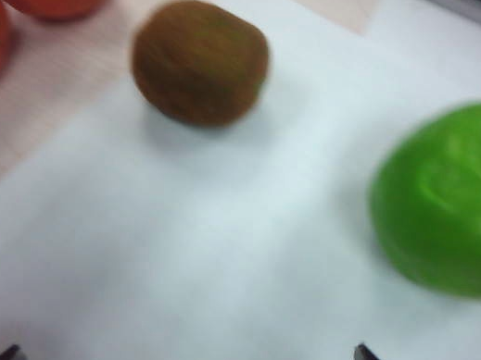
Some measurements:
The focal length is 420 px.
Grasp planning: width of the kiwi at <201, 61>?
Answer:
6.6 centimeters wide.
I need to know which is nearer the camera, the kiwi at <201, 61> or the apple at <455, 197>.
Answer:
The apple sits closer.
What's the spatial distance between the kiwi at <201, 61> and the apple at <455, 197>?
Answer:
It's about 11.8 centimeters.
